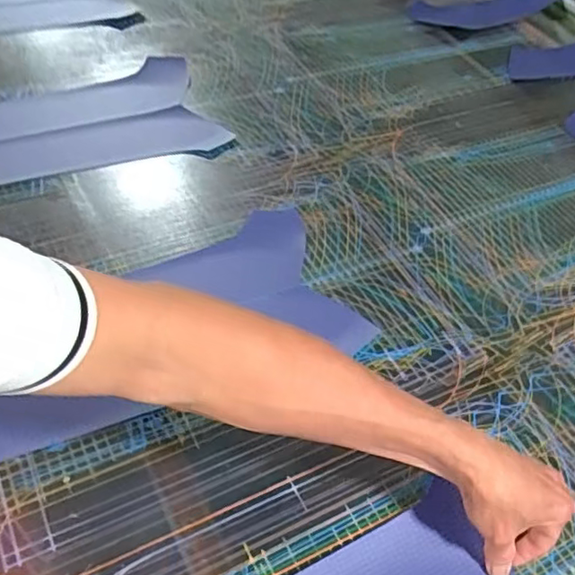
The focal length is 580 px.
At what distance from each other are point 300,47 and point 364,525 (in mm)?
837

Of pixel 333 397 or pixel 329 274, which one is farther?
pixel 329 274

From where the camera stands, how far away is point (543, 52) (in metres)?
1.027

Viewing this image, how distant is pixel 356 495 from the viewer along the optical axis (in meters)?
0.480

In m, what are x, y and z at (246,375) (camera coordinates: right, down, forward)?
(-0.023, 0.053, 0.345)

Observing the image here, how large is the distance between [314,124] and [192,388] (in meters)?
0.634

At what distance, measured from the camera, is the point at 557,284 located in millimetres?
650

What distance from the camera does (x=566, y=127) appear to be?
0.865 m

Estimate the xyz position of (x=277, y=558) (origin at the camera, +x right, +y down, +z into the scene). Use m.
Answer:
(-0.009, 0.221, 0.446)

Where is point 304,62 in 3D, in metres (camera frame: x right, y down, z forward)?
(0.037, -0.354, 1.023)

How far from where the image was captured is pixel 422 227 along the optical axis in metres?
0.731

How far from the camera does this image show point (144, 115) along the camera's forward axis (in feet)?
2.985

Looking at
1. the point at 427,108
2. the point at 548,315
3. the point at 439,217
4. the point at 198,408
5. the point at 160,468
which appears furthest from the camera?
the point at 427,108

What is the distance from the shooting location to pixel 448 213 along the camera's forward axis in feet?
2.459

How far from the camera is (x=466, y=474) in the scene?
0.369 m

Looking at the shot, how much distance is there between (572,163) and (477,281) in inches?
11.42

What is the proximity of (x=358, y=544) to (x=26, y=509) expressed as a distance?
276 mm

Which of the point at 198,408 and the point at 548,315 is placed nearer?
the point at 198,408

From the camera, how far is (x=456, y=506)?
1.507 ft

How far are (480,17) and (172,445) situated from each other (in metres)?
1.030

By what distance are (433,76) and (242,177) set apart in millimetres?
398

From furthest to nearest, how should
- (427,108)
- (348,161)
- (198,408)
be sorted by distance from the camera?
(427,108) > (348,161) > (198,408)

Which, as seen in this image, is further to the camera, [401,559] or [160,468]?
[160,468]
